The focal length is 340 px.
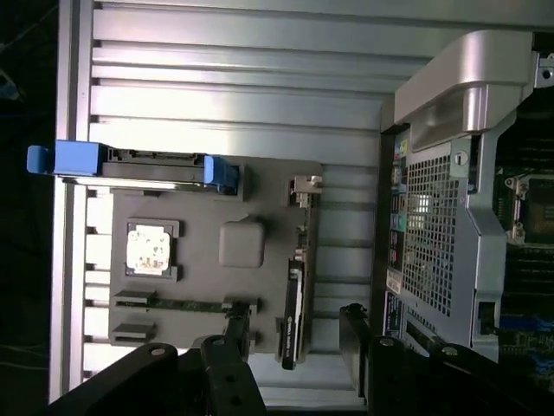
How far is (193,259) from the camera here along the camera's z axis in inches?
14.31

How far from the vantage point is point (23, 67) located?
118.7 cm

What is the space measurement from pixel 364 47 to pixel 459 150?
19.9cm

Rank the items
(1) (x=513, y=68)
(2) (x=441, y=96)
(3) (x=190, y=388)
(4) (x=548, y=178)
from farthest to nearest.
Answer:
(4) (x=548, y=178)
(2) (x=441, y=96)
(1) (x=513, y=68)
(3) (x=190, y=388)

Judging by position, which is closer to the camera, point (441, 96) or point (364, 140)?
point (441, 96)

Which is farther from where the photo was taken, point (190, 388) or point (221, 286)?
point (221, 286)

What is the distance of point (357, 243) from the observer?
36.8 cm

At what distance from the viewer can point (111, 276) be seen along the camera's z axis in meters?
0.36

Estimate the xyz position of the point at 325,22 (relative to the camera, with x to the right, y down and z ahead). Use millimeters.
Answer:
(53, -200, 358)

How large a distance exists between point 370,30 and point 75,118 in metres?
0.33

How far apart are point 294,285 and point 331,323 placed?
0.371 ft

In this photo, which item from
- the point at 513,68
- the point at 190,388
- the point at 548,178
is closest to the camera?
the point at 190,388

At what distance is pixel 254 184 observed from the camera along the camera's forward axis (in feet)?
1.19

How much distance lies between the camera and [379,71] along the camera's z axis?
1.179 feet

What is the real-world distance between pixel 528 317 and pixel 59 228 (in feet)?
1.66

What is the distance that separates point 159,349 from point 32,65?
1.47m

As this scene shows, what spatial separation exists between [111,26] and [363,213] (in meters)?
0.34

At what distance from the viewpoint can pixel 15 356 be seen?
1.24 meters

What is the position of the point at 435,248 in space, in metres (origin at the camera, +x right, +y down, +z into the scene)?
(0.118, 0.027, 0.251)

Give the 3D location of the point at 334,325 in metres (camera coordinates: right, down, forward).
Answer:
(0.064, 0.124, 0.373)

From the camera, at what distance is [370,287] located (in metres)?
0.36

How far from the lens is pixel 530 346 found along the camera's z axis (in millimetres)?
354
